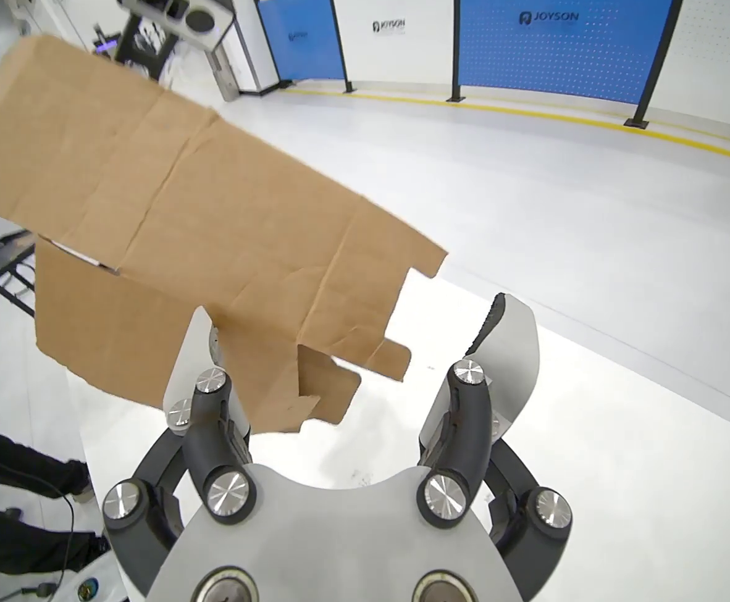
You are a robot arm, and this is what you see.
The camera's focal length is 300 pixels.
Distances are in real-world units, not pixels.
The vector from pixel column 124, row 262 to pixel column 637, row 167 has a length of two hundred thirty-one centimetres.
Comparing how far pixel column 602, row 576 and pixel column 637, row 167 are from the camera, the nearer is pixel column 602, row 576.
In this image, the depth of pixel column 16, row 408 is roughly one hundred twenty-eight centimetres.
Pixel column 599, row 338 sits one hundred ten centimetres from the camera.
Pixel column 287, row 249 sits fourteen centimetres from the camera.
